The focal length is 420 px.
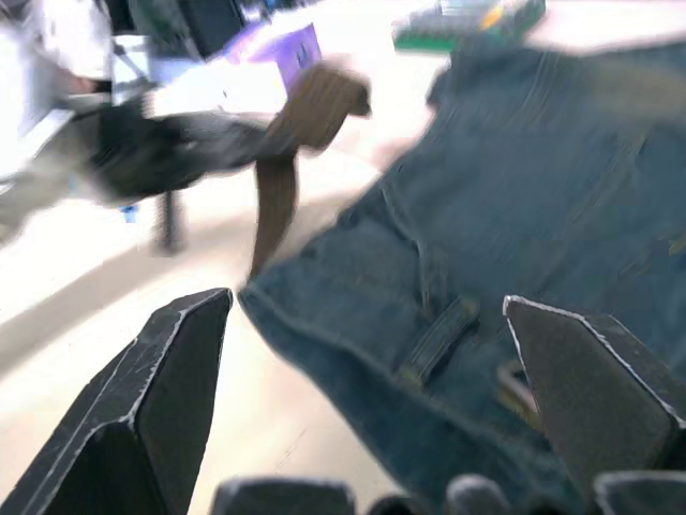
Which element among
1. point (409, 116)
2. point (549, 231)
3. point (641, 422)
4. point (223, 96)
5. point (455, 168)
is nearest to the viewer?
point (641, 422)

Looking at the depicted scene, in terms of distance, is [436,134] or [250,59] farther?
[250,59]

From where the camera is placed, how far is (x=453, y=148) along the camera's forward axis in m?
0.328

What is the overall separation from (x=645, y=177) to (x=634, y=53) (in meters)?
0.183

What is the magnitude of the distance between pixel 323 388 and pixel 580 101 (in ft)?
0.948

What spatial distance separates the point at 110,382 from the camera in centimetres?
6.4

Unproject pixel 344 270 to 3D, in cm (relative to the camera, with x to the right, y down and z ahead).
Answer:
(0.1, 0.9, 26.6)

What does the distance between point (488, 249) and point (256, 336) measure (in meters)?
0.150

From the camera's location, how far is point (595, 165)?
0.270 m

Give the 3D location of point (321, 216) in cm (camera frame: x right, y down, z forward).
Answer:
(-1.7, -3.0, 32.3)

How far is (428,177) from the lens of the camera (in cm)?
31.3

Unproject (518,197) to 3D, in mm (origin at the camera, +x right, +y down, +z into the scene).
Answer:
(114, -38, 273)

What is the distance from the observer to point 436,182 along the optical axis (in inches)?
12.06

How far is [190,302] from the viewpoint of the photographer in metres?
0.088

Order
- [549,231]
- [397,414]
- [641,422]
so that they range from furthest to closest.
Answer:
[549,231] > [397,414] > [641,422]

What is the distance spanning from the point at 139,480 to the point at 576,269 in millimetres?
219

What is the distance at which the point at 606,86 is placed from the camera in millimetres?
322

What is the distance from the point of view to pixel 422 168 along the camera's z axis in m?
0.322

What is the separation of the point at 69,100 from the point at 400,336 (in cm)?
20.6

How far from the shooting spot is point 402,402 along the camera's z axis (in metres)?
0.195

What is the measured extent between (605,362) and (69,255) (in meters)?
0.431
